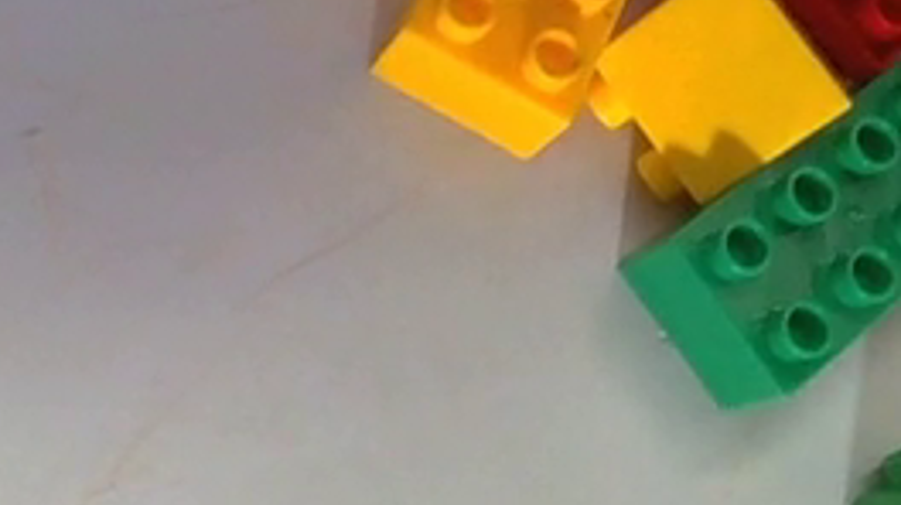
Prompt: The gripper's maximum opening is 5 centimeters. Is the yellow brick at (718,76) too wide to go between the fingers?
Response: no

Prompt: what sideways direction should the yellow brick at (718,76) move in to be centred in the image horizontally?
Response: left

